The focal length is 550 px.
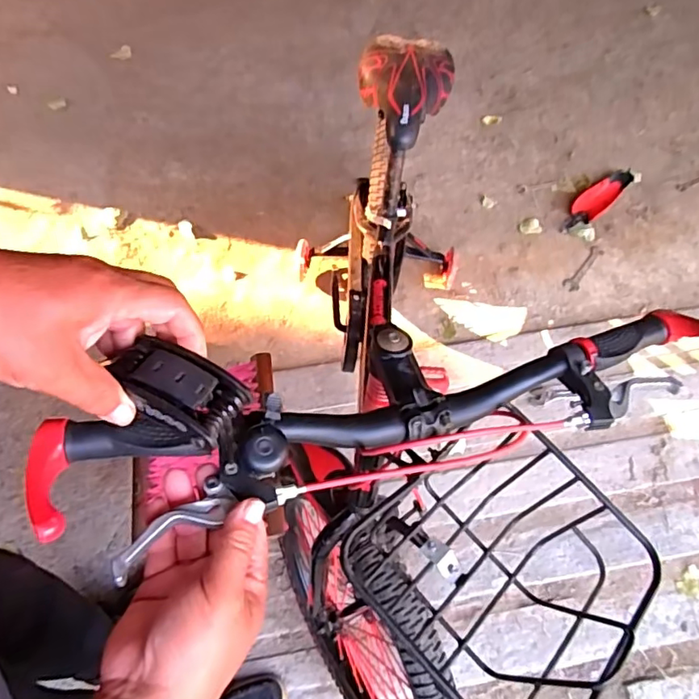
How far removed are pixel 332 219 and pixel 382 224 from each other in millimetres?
651

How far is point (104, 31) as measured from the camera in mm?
1802

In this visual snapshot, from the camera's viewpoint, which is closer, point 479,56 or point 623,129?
point 623,129

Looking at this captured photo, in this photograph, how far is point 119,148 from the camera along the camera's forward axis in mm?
1635

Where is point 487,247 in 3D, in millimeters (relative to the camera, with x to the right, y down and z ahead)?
(371, -274, 1472)

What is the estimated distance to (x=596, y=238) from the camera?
1.479 m

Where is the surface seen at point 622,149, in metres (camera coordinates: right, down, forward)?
(0.782, -0.572, 1.573)

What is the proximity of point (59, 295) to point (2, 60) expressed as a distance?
1930mm

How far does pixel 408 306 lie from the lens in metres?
1.425

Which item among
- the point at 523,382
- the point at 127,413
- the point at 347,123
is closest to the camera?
the point at 127,413

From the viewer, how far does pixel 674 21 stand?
1.759 meters

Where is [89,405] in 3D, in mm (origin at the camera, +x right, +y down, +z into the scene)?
(-144, 31, 305)

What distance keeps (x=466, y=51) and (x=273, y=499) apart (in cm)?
183.9

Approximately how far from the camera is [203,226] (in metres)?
1.543

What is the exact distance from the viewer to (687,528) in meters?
1.148

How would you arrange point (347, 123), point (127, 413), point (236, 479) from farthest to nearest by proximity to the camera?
point (347, 123), point (236, 479), point (127, 413)

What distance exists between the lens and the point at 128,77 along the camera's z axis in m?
1.757

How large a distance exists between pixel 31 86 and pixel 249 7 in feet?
2.399

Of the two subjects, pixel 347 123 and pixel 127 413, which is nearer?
pixel 127 413

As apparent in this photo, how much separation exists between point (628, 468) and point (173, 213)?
52.26 inches

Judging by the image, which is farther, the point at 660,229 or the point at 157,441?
the point at 660,229

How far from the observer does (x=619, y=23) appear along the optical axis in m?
1.802

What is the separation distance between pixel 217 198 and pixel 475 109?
82.6cm
